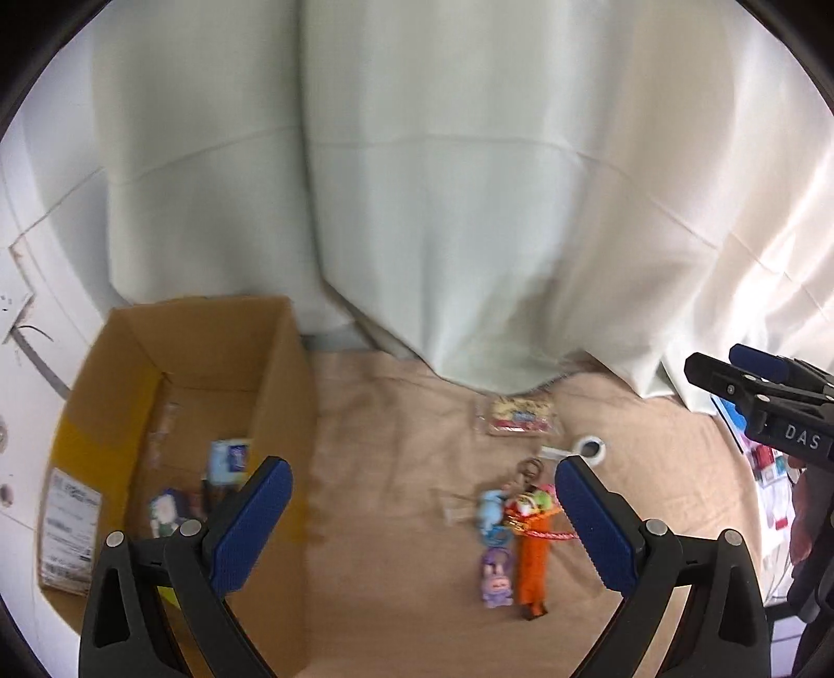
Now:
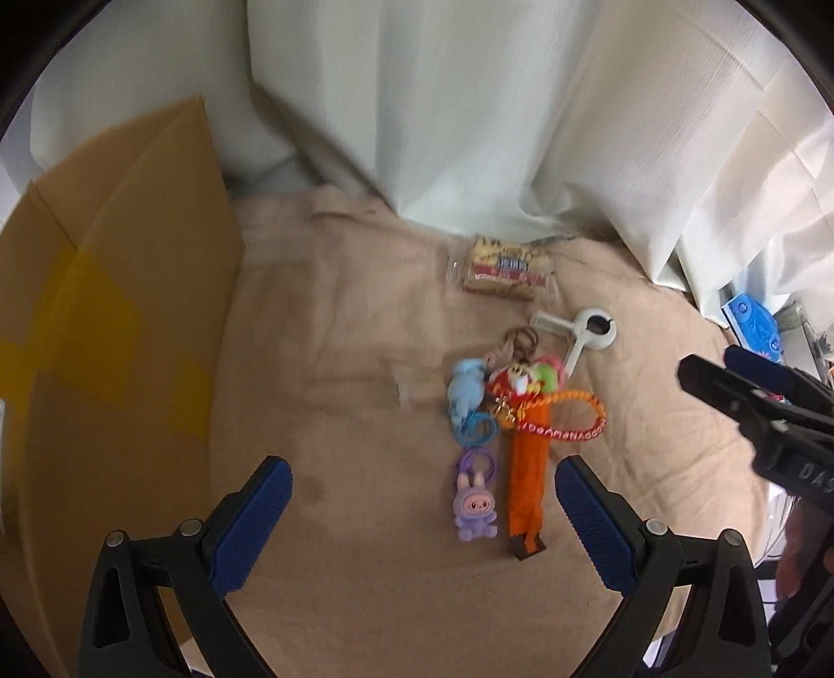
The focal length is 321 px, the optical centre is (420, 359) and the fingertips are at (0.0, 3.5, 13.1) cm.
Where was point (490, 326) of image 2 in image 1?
[508, 460]
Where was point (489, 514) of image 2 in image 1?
[506, 591]
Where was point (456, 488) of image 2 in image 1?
[483, 574]
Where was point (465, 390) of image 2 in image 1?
[489, 513]
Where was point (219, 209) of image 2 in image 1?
[303, 373]
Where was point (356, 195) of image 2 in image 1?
[405, 359]
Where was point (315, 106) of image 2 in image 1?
[374, 304]
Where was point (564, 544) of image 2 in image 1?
[562, 609]
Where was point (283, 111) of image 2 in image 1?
[348, 302]
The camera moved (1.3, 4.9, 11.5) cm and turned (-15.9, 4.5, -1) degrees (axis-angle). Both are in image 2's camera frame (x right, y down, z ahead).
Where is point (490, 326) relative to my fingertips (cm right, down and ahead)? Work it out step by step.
Same point in image 1: (508, 460)
Lens distortion: too large to triangulate
Depth by eye ≈ 28.0 cm
Right of the camera ≈ 6.3 cm
Down from the camera ≈ -3.0 cm
From the fingertips = (right, down, depth) − fingertips = (6.3, -3.0, 28.0) − (0.0, 3.5, 13.1) = (6.3, -6.5, 14.9) cm
Would the fingertips close on that exact spot? no
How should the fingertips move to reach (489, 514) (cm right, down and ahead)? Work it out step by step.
Same point in image 1: (506, 591)
Lens distortion: too large to triangulate
Depth by eye ≈ 21.2 cm
Right of the camera ≈ 5.1 cm
Down from the camera ≈ 11.3 cm
From the fingertips = (right, down, depth) − fingertips = (5.1, 11.3, 21.2) − (0.0, 3.5, 13.1) = (5.1, 7.8, 8.1) cm
Would the fingertips close on that exact spot? no
